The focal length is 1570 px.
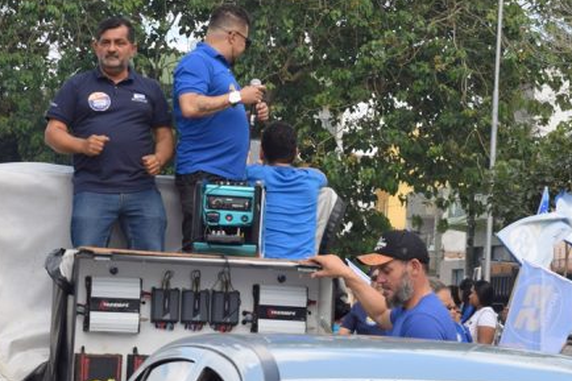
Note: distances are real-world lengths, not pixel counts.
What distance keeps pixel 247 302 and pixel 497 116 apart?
81.8 ft

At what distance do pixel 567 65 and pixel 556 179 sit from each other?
7.01ft

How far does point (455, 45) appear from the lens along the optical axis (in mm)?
31525

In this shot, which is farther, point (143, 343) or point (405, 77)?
point (405, 77)

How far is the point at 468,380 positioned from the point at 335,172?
2621 cm

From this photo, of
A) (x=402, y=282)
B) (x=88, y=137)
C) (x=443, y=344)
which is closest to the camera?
(x=443, y=344)

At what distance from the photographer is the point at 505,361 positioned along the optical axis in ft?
15.2

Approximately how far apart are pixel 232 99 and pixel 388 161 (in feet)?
77.9

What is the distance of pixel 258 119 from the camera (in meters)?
8.22

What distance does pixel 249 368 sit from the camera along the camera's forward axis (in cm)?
430

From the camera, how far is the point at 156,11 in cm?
3128

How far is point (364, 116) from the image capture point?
1253 inches

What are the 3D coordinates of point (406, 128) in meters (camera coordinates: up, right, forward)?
(1.24, 2.41, 31.51)

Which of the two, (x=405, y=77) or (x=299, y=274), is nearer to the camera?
(x=299, y=274)

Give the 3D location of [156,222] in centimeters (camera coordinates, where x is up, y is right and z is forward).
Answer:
(-17, -68, 826)

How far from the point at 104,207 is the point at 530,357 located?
3696 mm

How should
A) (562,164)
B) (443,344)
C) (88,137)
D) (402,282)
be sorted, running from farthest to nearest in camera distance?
(562,164)
(88,137)
(402,282)
(443,344)

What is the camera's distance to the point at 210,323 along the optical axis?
24.8 feet

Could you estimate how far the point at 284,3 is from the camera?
30.5 m

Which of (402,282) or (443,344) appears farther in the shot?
(402,282)

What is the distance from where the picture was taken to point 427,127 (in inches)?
1255

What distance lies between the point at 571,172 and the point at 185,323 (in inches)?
805

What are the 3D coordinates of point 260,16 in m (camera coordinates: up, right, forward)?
(3.34, -0.49, 30.09)
